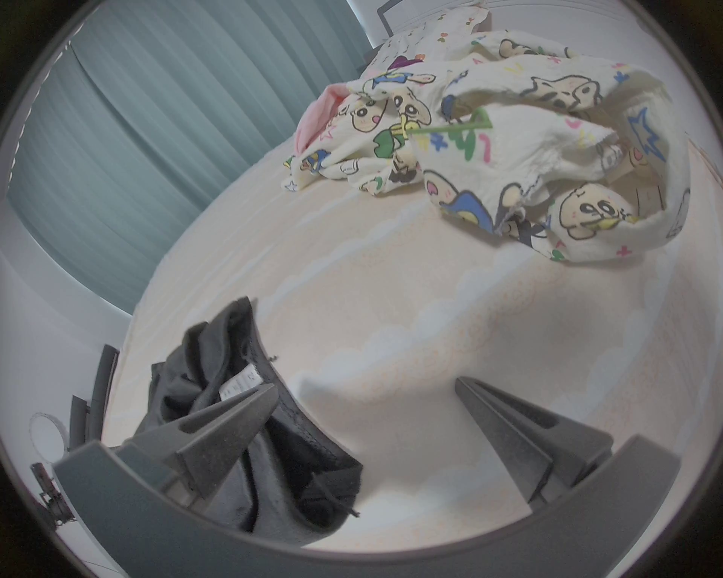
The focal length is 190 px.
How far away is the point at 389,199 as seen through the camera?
0.157m

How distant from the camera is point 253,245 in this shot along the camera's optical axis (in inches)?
8.92

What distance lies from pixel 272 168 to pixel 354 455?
611 millimetres

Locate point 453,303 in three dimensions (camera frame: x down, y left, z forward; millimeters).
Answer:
(7, -47, 92)

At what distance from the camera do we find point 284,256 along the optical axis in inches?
7.02

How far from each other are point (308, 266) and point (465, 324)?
0.120 meters

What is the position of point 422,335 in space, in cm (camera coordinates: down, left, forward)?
(2.2, -3.0, 9.1)

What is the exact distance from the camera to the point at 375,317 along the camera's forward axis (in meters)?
0.107

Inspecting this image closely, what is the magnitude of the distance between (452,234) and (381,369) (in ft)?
0.296

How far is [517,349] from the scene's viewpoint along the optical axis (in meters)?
0.069

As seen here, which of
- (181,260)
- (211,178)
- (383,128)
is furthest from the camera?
(211,178)

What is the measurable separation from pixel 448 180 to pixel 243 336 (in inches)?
6.36

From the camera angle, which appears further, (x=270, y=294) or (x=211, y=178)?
(x=211, y=178)

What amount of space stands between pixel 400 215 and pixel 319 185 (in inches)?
6.09

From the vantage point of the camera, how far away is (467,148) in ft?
0.200

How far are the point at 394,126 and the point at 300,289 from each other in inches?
6.34

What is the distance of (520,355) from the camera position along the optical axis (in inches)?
2.61

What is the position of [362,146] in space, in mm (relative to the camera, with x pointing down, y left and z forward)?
(-141, -1, 166)

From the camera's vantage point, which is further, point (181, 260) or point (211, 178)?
point (211, 178)

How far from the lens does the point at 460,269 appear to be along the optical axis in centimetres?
9.9

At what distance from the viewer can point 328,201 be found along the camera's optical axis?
200 mm

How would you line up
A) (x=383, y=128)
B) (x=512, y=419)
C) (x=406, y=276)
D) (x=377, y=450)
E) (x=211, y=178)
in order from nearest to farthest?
1. (x=512, y=419)
2. (x=377, y=450)
3. (x=406, y=276)
4. (x=383, y=128)
5. (x=211, y=178)

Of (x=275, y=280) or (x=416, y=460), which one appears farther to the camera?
(x=275, y=280)
